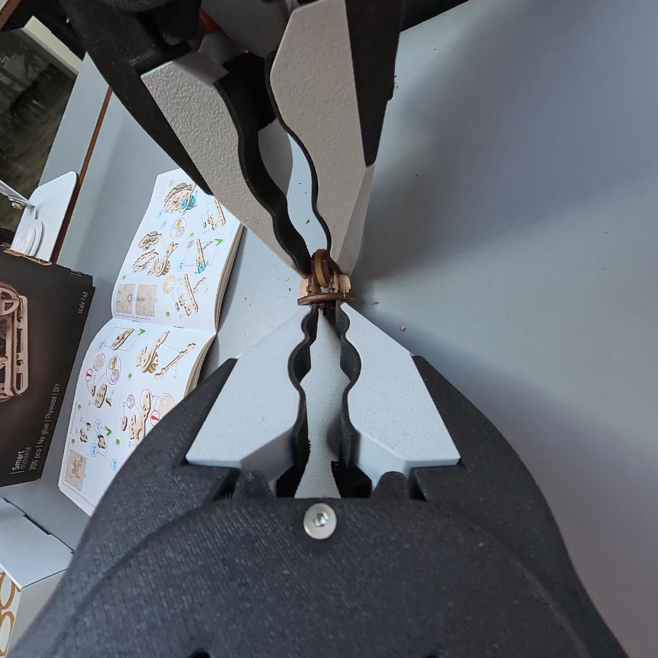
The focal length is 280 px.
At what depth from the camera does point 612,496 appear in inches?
3.69

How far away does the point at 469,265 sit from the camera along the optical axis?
132 mm

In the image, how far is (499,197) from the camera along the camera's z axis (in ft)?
0.435

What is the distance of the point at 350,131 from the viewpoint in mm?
89

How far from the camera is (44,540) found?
22.0cm

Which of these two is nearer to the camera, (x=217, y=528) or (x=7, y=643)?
(x=217, y=528)

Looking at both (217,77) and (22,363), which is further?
(22,363)

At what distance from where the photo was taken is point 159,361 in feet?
0.658

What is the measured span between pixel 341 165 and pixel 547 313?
10.1cm

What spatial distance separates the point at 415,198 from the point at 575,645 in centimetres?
16.3

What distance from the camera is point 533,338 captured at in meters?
0.114

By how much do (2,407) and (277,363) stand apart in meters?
0.300

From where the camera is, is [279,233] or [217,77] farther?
[279,233]

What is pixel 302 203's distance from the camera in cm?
18.8

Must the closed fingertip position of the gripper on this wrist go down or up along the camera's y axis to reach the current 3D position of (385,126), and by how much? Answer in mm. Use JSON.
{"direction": "up", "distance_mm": 112}

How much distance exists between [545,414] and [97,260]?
40.9 centimetres

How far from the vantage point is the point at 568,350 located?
10.8cm

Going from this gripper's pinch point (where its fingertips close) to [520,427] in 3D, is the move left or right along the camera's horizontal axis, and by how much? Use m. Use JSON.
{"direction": "right", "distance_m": 0.076}

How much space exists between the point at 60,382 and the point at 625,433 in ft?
1.322

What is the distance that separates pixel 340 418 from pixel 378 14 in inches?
5.70

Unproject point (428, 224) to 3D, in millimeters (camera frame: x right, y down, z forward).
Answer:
(52, -55, 145)

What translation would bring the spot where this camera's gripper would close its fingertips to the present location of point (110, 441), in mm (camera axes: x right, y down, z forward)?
(-166, 100, 57)

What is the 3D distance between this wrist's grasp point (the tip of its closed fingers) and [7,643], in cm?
37.7

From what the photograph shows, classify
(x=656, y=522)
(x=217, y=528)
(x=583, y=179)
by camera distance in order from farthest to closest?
1. (x=583, y=179)
2. (x=656, y=522)
3. (x=217, y=528)

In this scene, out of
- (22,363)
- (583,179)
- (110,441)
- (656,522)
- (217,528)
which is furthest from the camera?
(22,363)

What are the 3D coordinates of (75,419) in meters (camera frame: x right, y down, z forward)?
(-0.217, 0.078, 0.236)

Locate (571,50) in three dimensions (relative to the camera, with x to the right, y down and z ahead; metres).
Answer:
(0.116, -0.134, 0.133)
